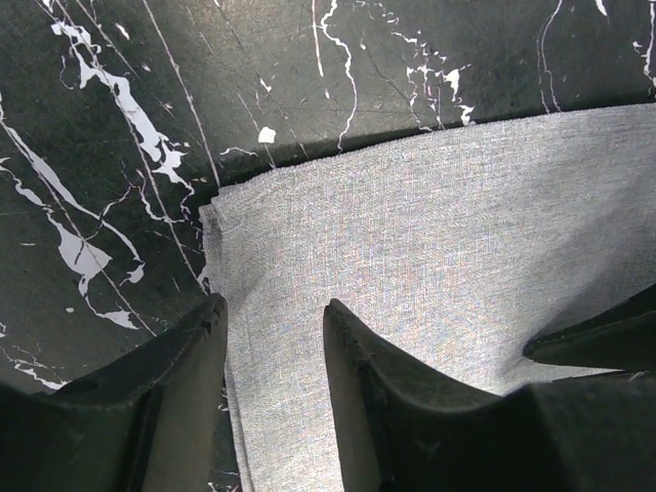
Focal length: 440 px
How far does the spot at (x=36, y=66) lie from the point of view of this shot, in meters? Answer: About 0.125 meters from the camera.
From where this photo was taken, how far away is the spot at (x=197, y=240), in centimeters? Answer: I'd say 16.5 centimeters.
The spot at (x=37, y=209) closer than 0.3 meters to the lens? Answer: yes
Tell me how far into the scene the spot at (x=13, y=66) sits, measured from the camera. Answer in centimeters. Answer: Its depth is about 12.3 centimeters.
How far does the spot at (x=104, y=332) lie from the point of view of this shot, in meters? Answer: Maybe 0.166 meters.
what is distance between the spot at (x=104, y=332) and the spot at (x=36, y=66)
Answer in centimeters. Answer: 9.8 centimeters
